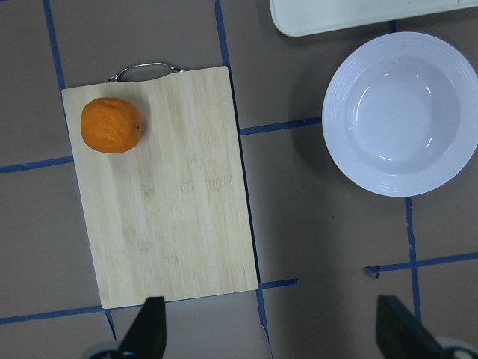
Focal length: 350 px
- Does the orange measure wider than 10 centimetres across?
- No.
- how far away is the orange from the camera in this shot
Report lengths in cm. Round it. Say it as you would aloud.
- Forty-four centimetres.
